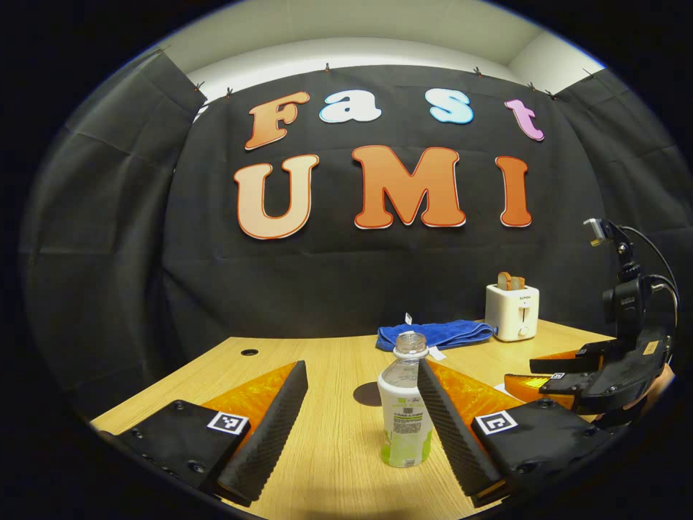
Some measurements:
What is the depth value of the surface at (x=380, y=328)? Depth: 698 mm.
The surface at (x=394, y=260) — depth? 698 mm.
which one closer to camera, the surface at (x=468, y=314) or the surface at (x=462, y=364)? The nearer one is the surface at (x=462, y=364).
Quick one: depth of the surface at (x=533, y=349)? The depth is 406 mm.
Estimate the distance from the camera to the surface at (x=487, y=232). Close to 678 mm.
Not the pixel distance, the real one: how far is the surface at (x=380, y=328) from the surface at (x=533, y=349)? Roughly 474 mm in a straight line.
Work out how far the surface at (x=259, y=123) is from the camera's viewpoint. 704 mm from the camera.
